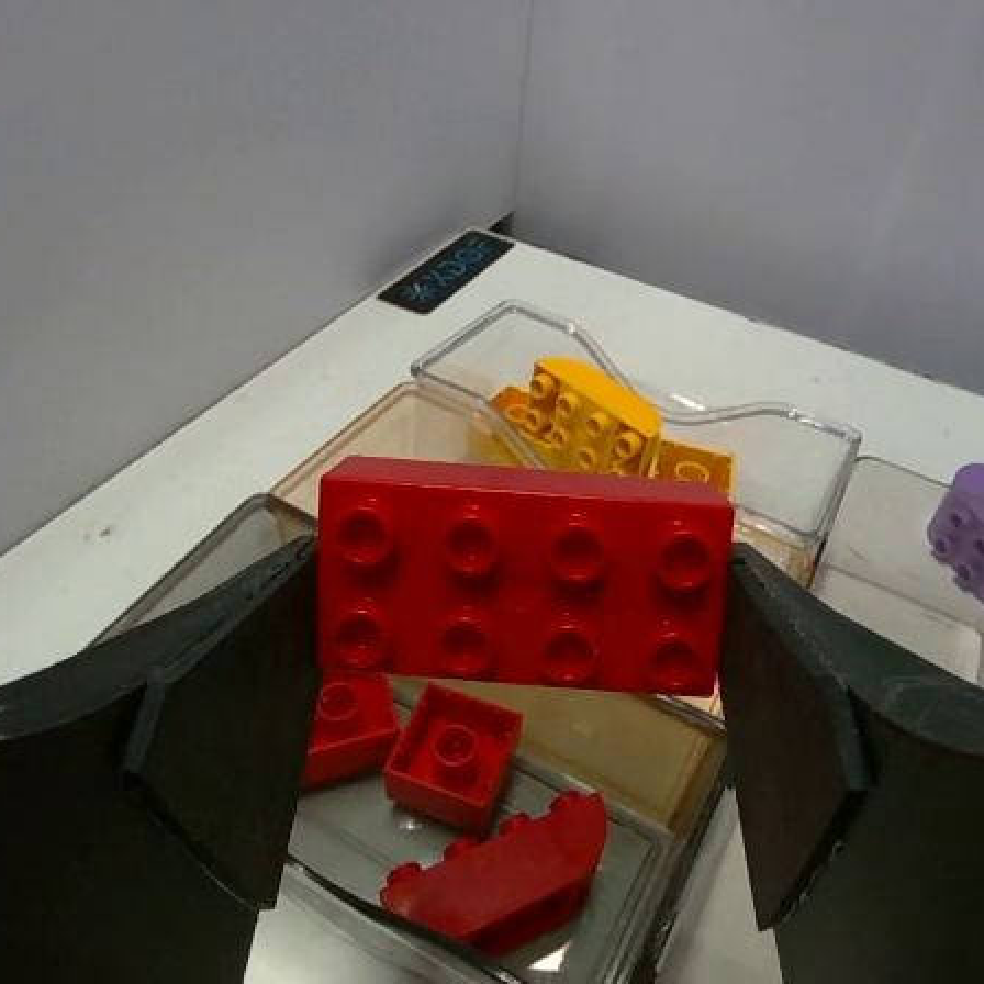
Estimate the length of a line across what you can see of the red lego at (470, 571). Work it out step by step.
Actual span ≈ 6.1 cm
Edge pixels: (320, 561), (723, 590)
Apparent span = √((723 − 320)² + (590 − 561)²) = 404 px
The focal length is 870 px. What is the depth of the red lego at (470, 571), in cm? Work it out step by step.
Depth = focal length × actual span ÷ apparent span = 870 × 6.1 ÷ 404 = 13.1 cm
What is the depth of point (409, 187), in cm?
48.8
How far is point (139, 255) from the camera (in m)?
0.330
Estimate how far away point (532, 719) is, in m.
0.270
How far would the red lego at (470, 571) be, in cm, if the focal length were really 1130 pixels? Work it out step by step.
Depth = focal length × actual span ÷ apparent span = 1130 × 6.1 ÷ 404 = 17.1 cm
